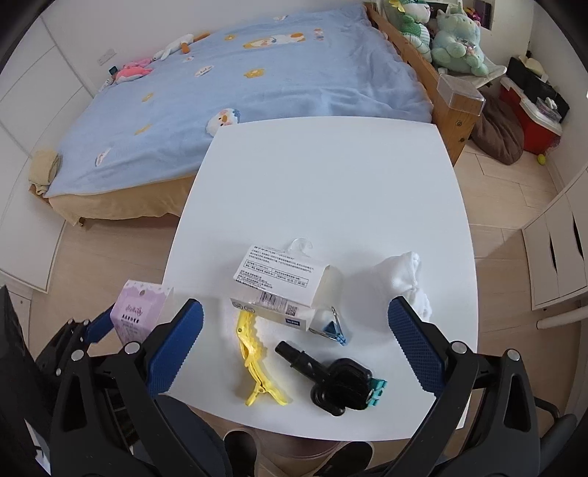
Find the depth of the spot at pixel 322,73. 18.8 inches.
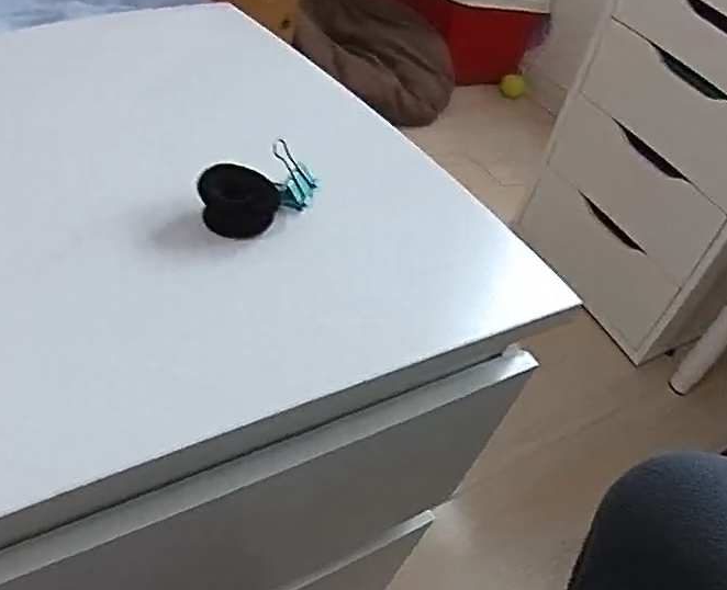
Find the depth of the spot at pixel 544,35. 67.2 inches.
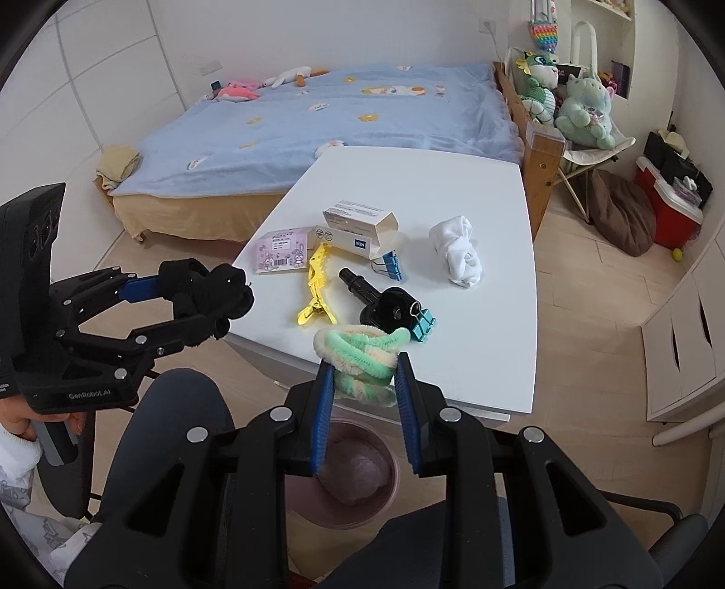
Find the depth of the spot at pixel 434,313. 9.6 inches.
